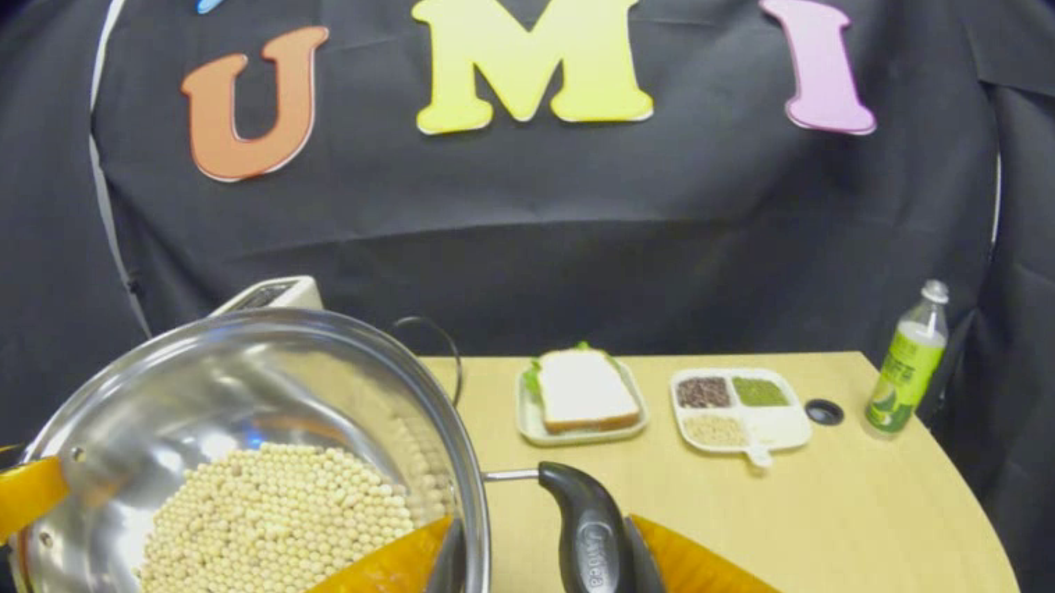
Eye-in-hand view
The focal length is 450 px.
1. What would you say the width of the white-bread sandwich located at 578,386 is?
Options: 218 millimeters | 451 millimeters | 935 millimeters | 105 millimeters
105 millimeters
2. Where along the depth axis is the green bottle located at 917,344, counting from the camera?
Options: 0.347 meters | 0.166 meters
0.347 meters
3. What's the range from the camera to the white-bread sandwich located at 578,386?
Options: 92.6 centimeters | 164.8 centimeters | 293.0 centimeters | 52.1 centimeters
52.1 centimeters
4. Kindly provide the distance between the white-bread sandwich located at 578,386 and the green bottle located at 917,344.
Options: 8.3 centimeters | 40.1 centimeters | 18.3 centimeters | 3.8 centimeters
40.1 centimeters
